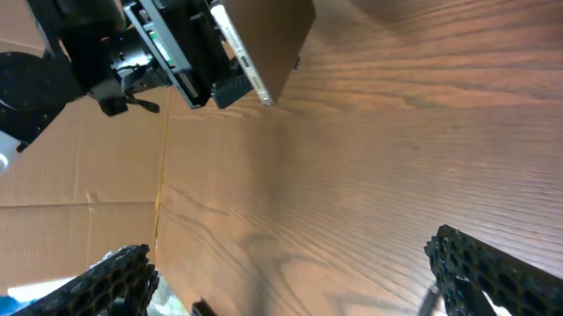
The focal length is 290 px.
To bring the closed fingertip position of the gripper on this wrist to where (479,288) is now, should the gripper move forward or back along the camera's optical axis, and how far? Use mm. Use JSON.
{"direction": "back", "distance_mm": 26}

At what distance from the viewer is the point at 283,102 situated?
1.385ft

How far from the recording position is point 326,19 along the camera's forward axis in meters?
0.36

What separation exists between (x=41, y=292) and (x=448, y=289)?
99.1 centimetres

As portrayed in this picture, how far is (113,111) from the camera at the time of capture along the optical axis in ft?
1.01

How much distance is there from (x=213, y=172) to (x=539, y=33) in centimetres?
52.2

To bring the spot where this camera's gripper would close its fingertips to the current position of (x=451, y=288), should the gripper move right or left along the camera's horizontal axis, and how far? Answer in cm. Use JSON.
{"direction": "right", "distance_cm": 5.0}

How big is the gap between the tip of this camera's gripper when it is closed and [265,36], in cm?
16.0

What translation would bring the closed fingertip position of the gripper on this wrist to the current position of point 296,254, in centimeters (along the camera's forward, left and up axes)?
(28.3, -2.4, -9.5)

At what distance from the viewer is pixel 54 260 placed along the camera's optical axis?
746 millimetres

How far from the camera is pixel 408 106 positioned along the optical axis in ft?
0.88

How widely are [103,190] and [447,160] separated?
2.775ft

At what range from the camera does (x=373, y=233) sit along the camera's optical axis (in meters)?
0.29

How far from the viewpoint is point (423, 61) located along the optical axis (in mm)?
261

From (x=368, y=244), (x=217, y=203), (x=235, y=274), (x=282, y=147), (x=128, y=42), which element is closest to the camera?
(x=128, y=42)

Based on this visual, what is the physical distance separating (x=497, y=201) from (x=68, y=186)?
899mm

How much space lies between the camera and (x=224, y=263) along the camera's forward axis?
0.53m

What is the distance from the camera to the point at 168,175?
2.709ft

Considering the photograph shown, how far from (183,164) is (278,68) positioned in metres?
0.58

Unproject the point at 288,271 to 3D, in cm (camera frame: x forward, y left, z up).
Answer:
(38.8, -1.3, -15.7)

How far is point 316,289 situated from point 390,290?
102mm

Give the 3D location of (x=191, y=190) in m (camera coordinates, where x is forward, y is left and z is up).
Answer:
(0.678, 0.208, -0.082)

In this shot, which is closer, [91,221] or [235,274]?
[235,274]

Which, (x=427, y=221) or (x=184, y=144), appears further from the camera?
(x=184, y=144)

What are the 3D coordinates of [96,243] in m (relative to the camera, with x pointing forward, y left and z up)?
(0.797, 0.514, -0.246)

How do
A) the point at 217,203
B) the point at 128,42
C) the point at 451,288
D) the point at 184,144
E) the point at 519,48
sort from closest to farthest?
1. the point at 451,288
2. the point at 519,48
3. the point at 128,42
4. the point at 217,203
5. the point at 184,144

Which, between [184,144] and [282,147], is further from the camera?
[184,144]
